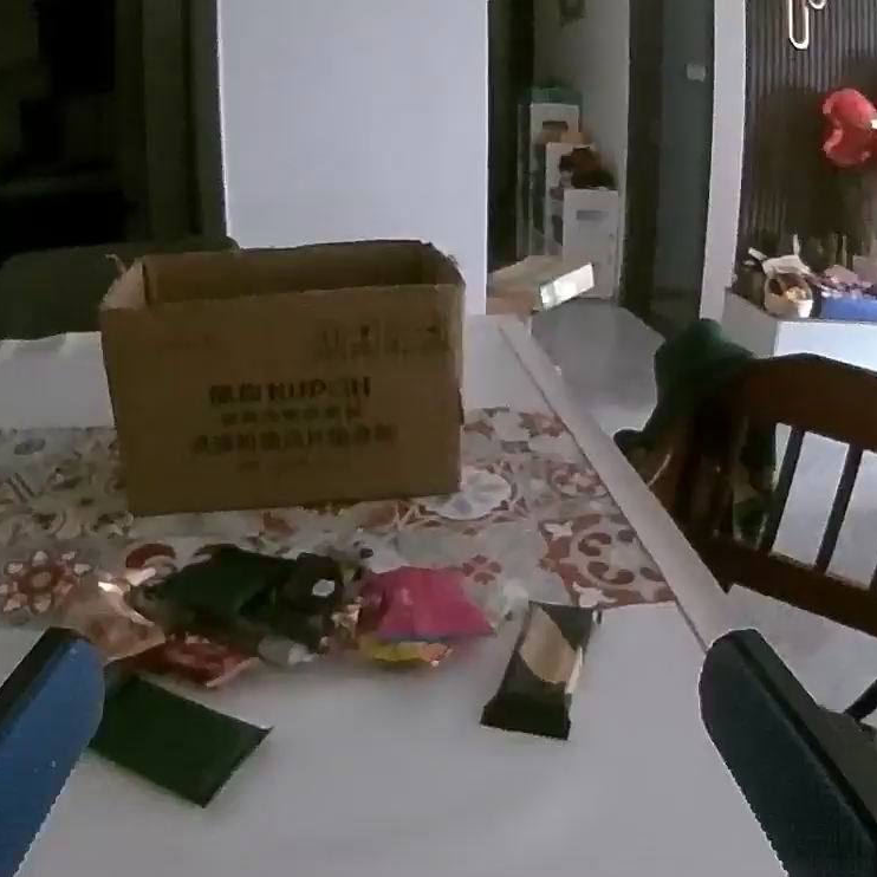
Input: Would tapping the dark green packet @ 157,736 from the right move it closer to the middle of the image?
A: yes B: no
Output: B: no
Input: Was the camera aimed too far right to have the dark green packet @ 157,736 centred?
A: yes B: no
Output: A: yes
